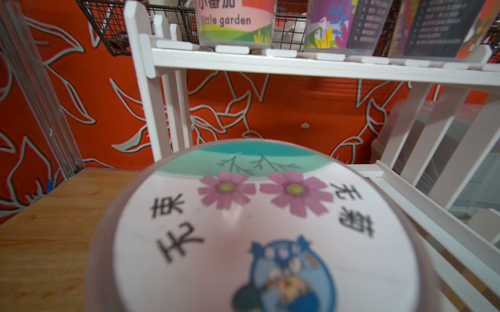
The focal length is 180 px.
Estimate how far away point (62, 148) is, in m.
0.45
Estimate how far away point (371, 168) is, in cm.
27.1
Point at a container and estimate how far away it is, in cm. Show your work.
Position in the image: (344, 27)
Edge pixels: (306, 27), (382, 27)
Size in pixels = 382 - 306 = 76 px
Real size ≈ 5.6 cm
Depth = focal length * real size / size in pixels = 180 * 5.6 / 76 = 13.3 cm
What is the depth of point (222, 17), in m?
0.11
